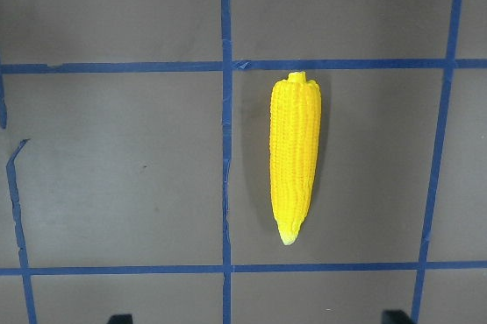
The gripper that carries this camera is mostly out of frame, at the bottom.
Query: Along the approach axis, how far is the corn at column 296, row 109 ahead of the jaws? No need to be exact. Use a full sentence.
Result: The forward distance from the fingertips along the gripper's pointing direction to the corn is 248 millimeters.
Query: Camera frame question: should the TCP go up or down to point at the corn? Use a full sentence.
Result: For the fingers to point right at the corn, the wrist-cam view says move up.
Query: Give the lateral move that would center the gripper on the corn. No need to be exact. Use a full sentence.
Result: For the fingers to line up with the corn, the hand should shift 55 millimeters right.
